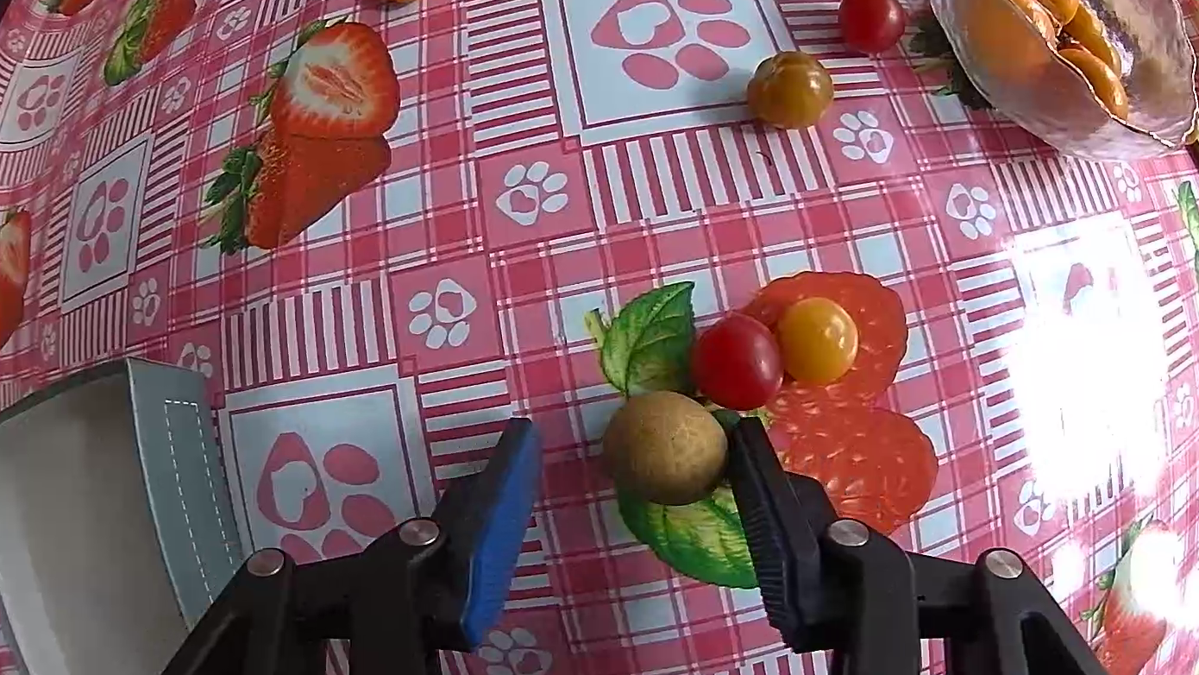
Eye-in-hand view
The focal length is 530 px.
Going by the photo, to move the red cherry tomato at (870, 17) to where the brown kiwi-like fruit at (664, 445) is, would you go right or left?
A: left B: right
A
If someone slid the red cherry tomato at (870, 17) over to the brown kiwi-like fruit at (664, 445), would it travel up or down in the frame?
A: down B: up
A
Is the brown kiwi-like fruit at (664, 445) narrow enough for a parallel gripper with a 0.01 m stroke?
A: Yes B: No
B
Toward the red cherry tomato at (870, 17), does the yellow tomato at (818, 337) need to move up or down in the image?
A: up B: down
A
